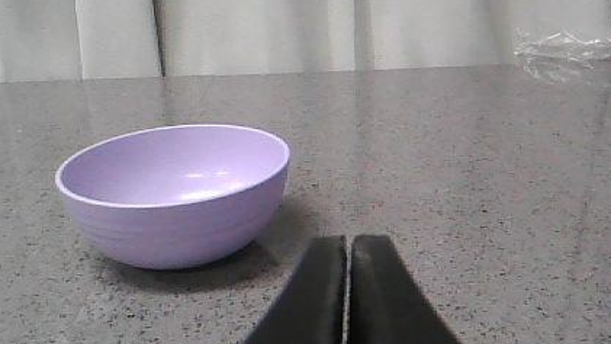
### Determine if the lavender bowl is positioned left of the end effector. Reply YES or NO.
YES

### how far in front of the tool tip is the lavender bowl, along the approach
approx. 22.0 cm

